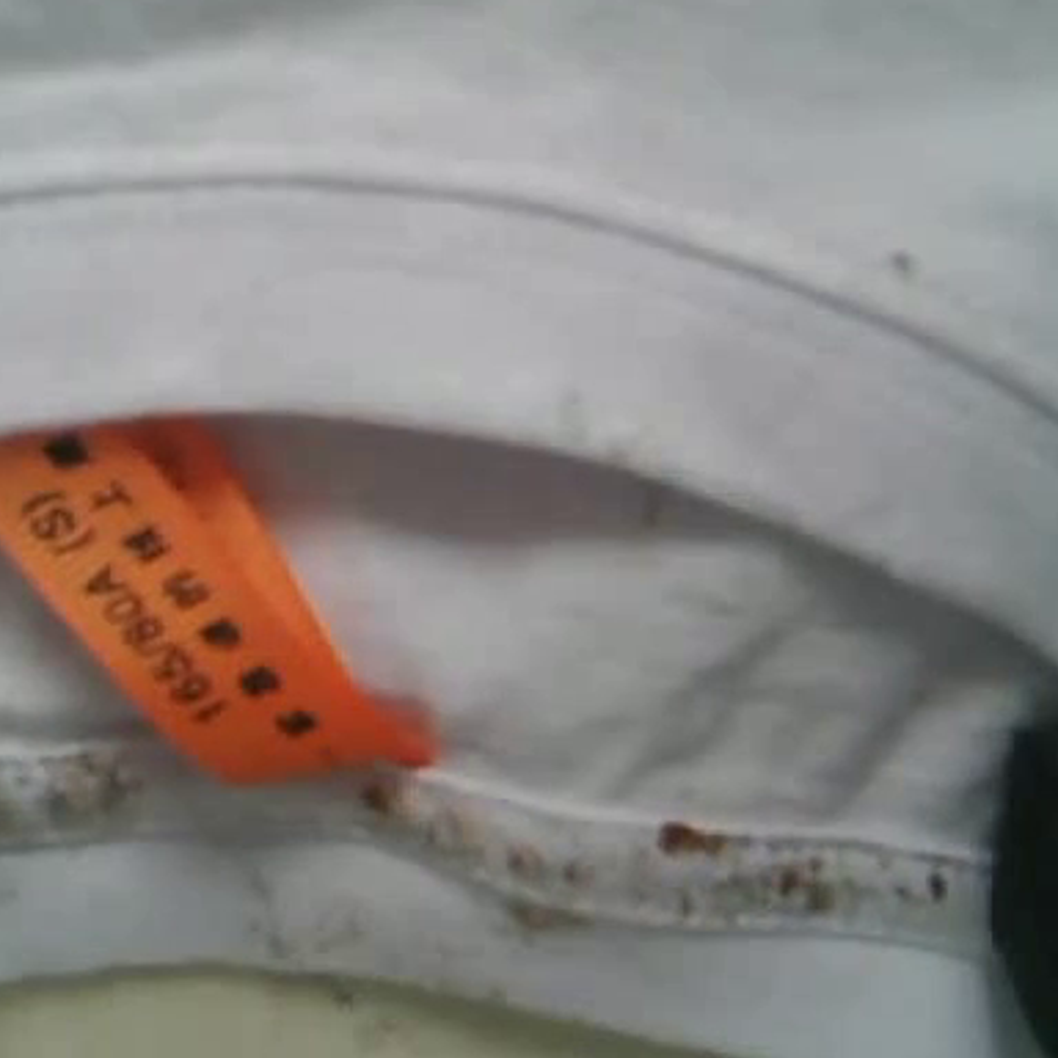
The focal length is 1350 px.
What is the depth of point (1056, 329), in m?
0.103
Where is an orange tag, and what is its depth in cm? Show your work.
Position in the image: (128, 522)
Edge pixels: (106, 668), (271, 539)
Size in pixels = √((271 − 106)² + (668 − 539)²) = 209 px
Physical size ≈ 1.7 cm
Depth = focal length × physical size / size in pixels = 1350 × 1.7 / 209 = 11.0 cm
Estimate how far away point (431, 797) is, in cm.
11.9
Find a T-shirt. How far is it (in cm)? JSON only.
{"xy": [753, 326], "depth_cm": 10.3}
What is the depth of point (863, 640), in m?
0.114
